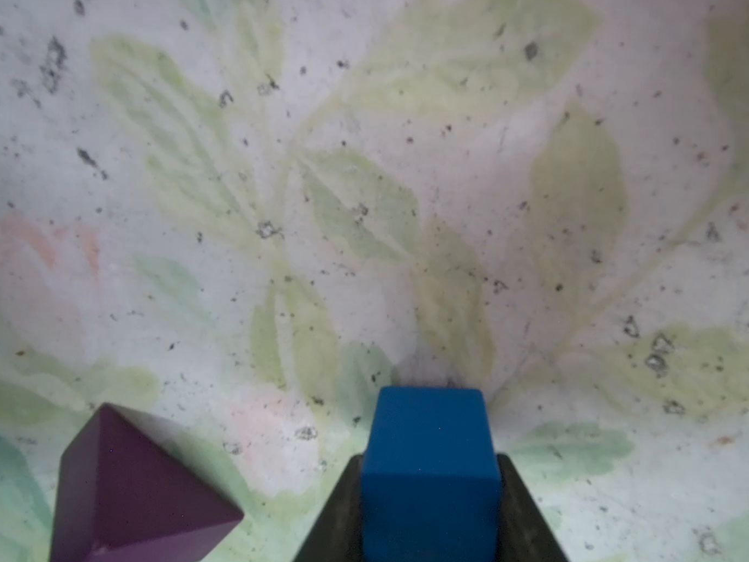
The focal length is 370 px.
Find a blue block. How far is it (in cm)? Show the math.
Pixel: (430, 479)
Endpoints: (361, 480), (500, 480)
Size in pixels = 500 − 361 = 139 px
Actual size ≈ 3.0 cm
Depth = focal length × actual size / size in pixels = 370 × 3.0 / 139 = 8.0 cm
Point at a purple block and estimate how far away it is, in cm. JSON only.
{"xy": [139, 518], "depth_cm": 10.4}
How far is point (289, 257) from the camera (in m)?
0.102
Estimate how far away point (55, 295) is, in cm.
10.9
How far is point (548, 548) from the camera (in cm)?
6.4
